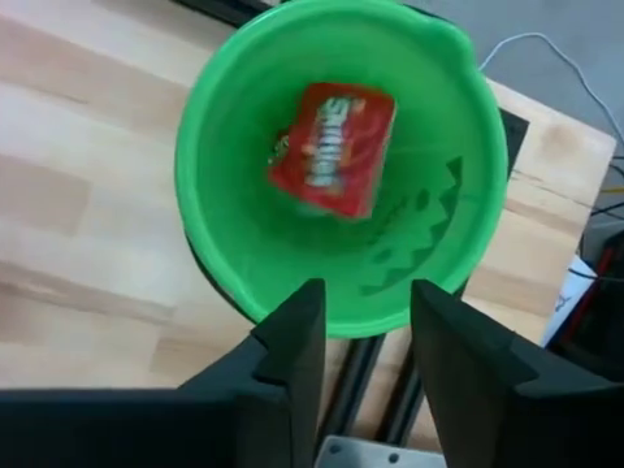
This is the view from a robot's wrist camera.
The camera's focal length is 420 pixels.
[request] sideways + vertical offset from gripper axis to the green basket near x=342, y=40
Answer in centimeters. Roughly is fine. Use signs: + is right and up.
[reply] (-1, 7)
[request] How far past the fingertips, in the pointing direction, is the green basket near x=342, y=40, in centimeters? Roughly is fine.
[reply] 15
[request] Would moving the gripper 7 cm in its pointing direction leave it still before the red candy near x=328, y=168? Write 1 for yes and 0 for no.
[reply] 1
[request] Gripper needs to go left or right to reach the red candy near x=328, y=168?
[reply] left
